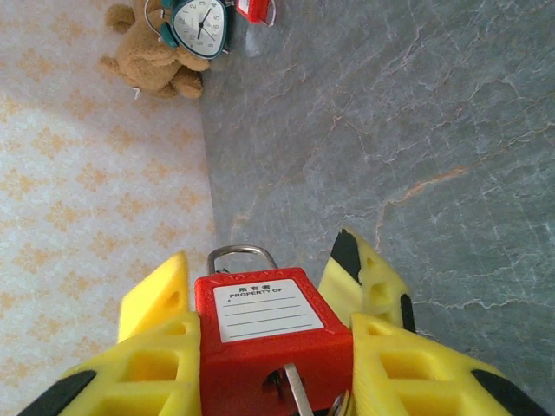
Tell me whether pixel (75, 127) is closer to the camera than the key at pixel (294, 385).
No.
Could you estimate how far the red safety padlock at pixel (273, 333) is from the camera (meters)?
Roughly 0.081m.
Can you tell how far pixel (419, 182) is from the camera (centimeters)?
Roughly 24.0cm.
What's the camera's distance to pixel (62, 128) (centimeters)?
Roughly 64.3cm.
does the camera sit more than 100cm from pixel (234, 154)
No.
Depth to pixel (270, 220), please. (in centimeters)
Roughly 46.9cm.
